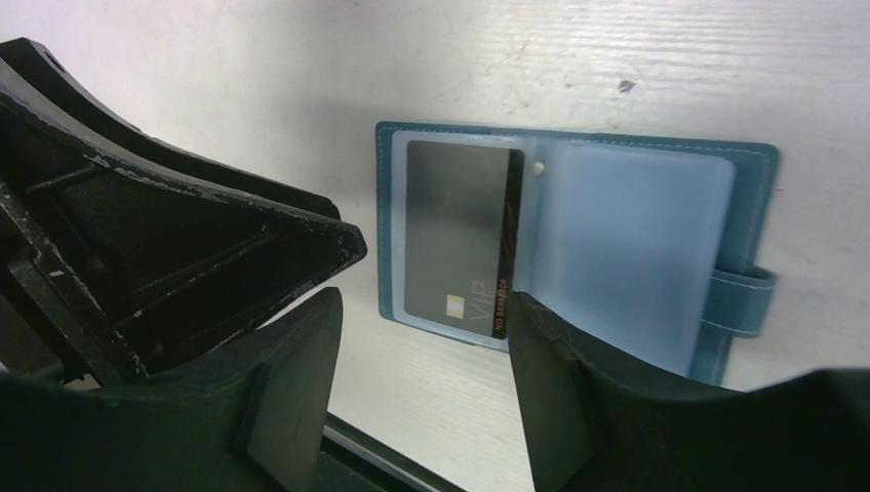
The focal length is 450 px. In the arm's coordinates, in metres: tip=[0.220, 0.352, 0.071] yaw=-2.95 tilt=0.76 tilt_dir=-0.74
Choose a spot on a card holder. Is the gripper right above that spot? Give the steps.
Card holder: at (741, 286)
Spot straight below the gripper: (486, 255)
Gap right in the picture ~ 0.093 m
Gap up in the picture ~ 0.006 m (as if seen from straight overhead; perspective puts the point's pixel below the landing spot)
Picture right, in the arm's axes = (cos(yaw), sin(yaw)) = (cos(-2.95), sin(-2.95)) = (-0.982, -0.190)
Picture up, in the arm's axes = (-sin(yaw), cos(yaw)) = (0.190, -0.982)
Move = gap right * picture right + gap up * picture up = 0.093 * (-0.982, -0.190) + 0.006 * (0.190, -0.982) = (-0.090, -0.024) m
Target = tip + move = (0.220, 0.352) + (-0.090, -0.024) = (0.130, 0.328) m
Length of the move = sqrt((-0.090)**2 + (-0.024)**2) = 0.093 m
Lined up (within 0.02 m)? 0.093 >= 0.02, so no
